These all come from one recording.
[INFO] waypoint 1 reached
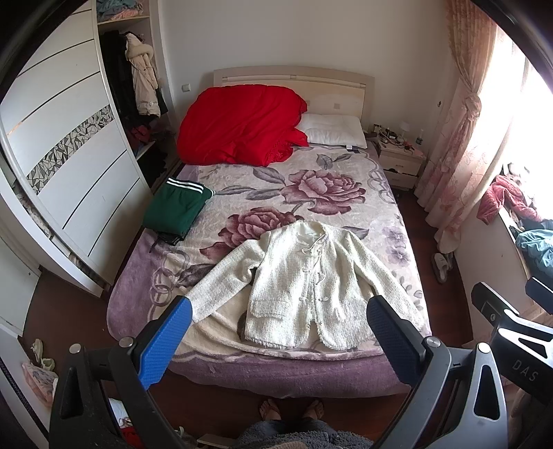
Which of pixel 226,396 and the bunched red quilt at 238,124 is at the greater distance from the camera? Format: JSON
{"value": "bunched red quilt at 238,124"}
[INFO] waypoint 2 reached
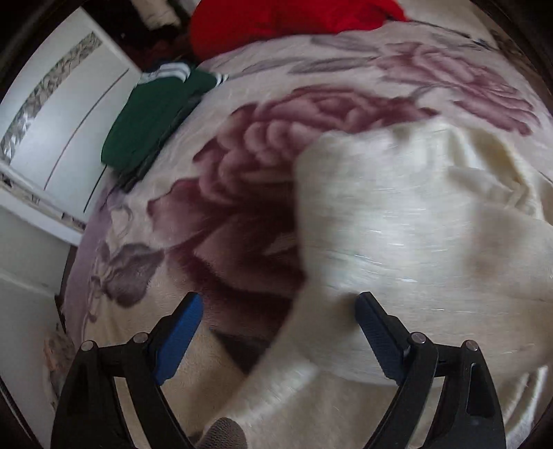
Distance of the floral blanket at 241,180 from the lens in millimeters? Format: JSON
{"value_mm": 279}
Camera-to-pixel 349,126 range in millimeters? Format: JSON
{"value_mm": 264}
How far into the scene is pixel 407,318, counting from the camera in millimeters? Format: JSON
{"value_mm": 128}
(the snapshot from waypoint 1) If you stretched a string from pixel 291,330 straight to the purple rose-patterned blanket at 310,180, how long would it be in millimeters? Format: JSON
{"value_mm": 860}
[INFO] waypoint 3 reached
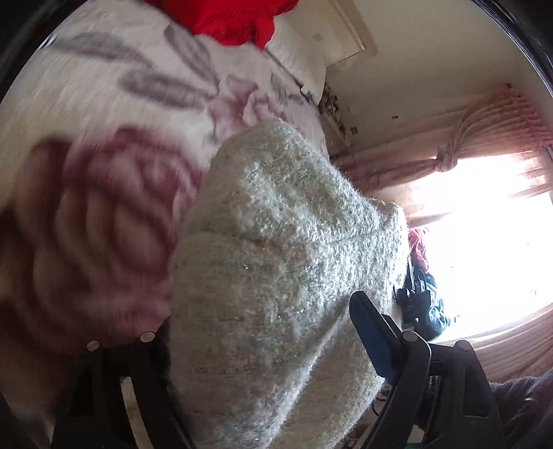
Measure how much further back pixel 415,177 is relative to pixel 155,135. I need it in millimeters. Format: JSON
{"value_mm": 962}
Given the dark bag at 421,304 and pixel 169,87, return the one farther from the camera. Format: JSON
{"value": "dark bag at 421,304"}
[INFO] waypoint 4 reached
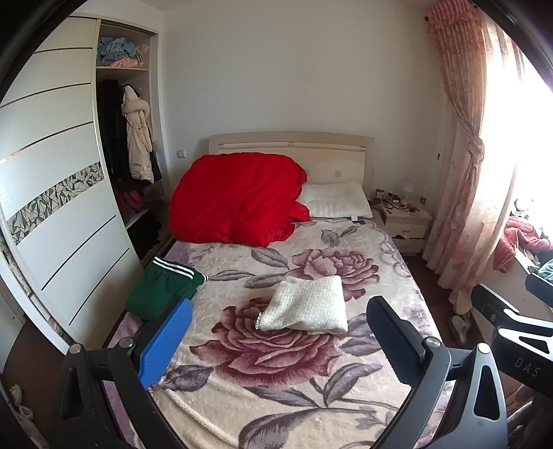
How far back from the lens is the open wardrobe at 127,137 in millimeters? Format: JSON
{"value_mm": 1275}
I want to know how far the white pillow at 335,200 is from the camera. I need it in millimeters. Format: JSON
{"value_mm": 1507}
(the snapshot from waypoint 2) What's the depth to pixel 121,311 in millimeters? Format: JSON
{"value_mm": 271}
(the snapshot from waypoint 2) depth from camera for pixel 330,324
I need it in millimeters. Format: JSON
{"value_mm": 130}
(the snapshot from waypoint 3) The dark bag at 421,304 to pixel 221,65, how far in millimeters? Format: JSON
{"value_mm": 1739}
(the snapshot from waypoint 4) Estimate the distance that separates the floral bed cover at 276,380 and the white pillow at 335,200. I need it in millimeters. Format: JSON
{"value_mm": 1263}
